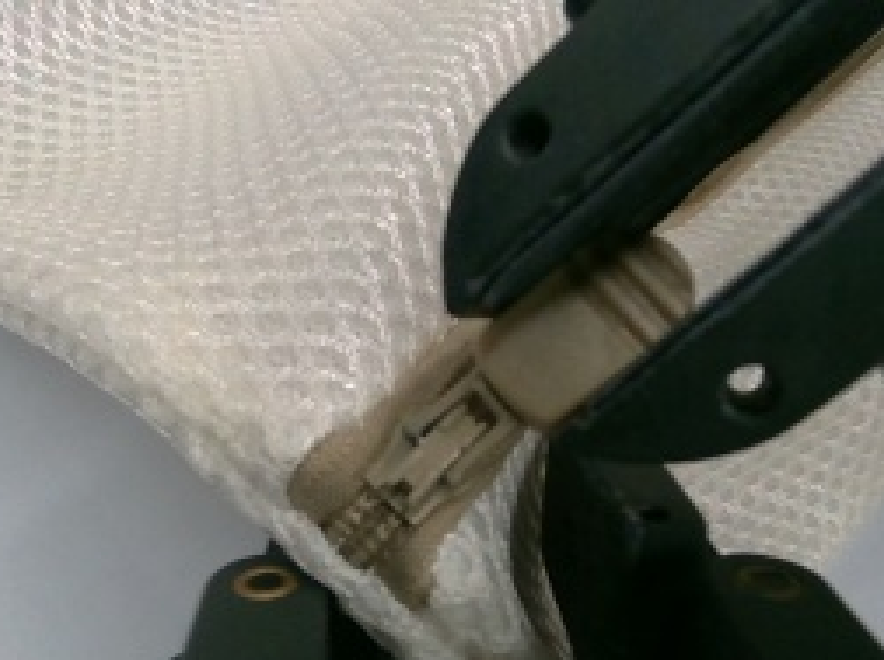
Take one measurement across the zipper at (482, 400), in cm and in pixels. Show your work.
True span ≈ 3.1 cm
Opposite edges: (344, 553), (616, 253)
Span in pixels = √((616 − 344)² + (553 − 253)²) = 405 px
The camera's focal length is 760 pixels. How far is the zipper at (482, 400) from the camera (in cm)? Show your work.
Distance = focal length × true span / span in pixels = 760 × 3.1 / 405 = 5.8 cm
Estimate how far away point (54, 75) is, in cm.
10.9
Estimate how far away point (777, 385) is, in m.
0.045
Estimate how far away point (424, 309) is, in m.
0.081
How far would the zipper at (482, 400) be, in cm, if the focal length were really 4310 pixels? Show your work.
Distance = focal length × true span / span in pixels = 4310 × 3.1 / 405 = 33.0 cm
